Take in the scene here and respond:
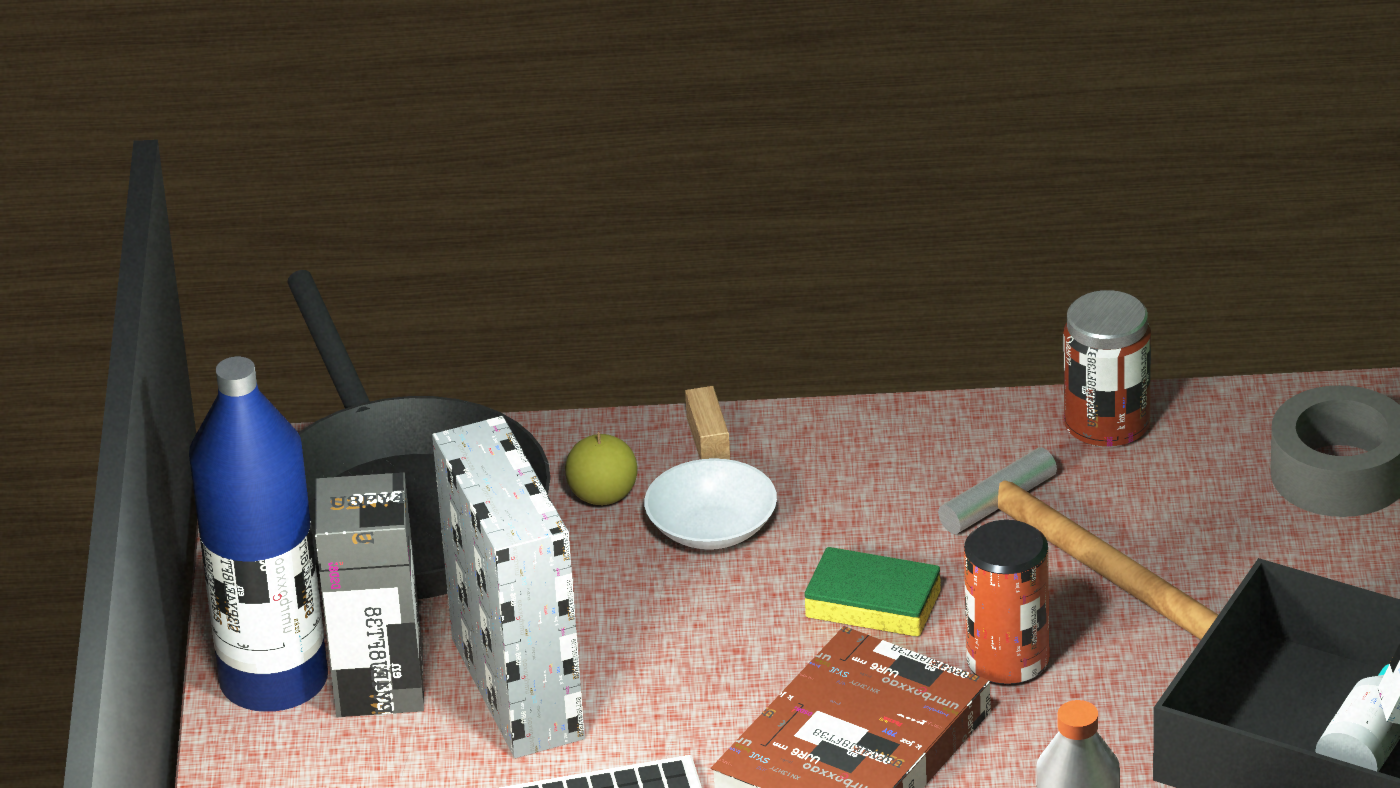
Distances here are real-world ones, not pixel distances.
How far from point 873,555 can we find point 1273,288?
1695mm

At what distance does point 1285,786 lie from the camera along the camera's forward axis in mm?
4092

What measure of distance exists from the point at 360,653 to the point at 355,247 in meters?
1.91

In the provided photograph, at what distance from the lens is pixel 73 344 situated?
5974 millimetres

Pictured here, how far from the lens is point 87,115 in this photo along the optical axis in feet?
20.78

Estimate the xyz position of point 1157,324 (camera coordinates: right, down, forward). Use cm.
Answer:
(50.5, -7.7, 591.0)

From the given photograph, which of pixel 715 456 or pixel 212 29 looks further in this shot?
pixel 212 29

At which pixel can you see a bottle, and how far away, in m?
[257, 547], 4.171 m

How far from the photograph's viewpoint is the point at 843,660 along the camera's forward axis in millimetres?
4239

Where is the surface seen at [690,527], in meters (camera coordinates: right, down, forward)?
(-0.008, 0.110, 4.427)

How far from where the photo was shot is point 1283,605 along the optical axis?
167.70 inches

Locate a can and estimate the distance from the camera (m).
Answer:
[1007,601], 4.199 m

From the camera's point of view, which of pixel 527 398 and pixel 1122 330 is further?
pixel 527 398

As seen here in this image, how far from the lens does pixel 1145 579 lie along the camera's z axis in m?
4.31

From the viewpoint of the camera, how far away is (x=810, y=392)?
229.97 inches

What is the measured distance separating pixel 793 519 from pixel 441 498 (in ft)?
1.14

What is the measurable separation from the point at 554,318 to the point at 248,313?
0.35 m

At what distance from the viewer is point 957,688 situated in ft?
13.80

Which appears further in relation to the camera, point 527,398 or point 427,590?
point 527,398
